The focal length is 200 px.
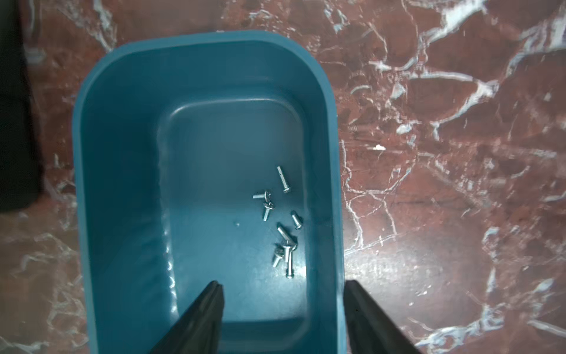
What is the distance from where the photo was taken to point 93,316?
0.128m

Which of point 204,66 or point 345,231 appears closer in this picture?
point 204,66

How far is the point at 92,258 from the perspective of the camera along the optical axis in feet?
0.420

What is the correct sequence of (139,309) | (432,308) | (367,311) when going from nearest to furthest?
(367,311) < (139,309) < (432,308)

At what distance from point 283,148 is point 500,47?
0.204 meters

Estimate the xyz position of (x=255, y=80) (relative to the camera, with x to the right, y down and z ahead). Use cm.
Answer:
(-2.2, -7.2, 15.8)

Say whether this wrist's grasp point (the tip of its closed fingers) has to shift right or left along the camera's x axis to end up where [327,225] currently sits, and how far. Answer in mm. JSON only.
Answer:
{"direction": "right", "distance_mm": 30}

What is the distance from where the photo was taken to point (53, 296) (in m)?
0.202

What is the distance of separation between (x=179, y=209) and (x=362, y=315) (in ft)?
0.557

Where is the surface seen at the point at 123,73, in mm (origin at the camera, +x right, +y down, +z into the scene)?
(-105, -64, 130)

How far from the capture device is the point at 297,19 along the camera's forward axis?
0.584 ft

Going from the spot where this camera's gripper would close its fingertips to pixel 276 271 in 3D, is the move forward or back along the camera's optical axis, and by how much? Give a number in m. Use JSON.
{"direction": "forward", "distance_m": 0.088}

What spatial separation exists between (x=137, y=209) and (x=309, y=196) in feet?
0.472

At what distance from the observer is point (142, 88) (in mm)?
147

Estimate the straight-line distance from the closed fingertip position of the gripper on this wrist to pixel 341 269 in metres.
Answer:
0.043

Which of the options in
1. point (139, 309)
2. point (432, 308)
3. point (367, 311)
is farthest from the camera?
point (432, 308)

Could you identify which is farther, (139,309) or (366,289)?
(366,289)

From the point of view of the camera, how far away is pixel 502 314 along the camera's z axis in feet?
0.582

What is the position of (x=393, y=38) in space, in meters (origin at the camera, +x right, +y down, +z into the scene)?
(0.099, -0.114, 0.174)

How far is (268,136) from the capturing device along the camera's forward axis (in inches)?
7.03

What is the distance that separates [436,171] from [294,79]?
147 millimetres

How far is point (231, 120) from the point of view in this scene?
18.0cm

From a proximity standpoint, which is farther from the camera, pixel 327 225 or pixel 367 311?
pixel 327 225

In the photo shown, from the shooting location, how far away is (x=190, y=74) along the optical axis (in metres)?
0.147

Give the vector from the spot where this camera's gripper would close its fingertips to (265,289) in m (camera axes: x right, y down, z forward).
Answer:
(-0.016, 0.049, 0.090)

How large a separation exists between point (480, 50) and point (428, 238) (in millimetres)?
160

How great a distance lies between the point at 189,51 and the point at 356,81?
136mm
